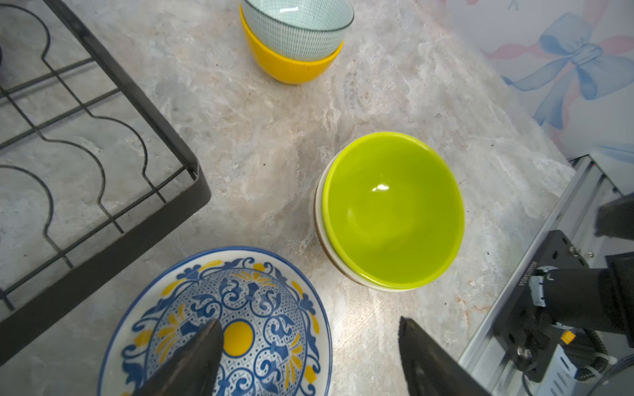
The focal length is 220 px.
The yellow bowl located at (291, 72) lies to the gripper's left.
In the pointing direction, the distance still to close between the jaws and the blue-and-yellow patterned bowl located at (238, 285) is 5 centimeters.
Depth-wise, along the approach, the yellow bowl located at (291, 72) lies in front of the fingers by 19 centimeters.
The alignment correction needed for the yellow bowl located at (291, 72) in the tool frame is 2 centimeters to the left and 10 centimeters up.
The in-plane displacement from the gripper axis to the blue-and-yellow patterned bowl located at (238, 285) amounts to 5 centimeters to the left and 3 centimeters down.
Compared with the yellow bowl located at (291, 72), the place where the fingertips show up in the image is lower.
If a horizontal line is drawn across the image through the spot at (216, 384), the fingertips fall above it.
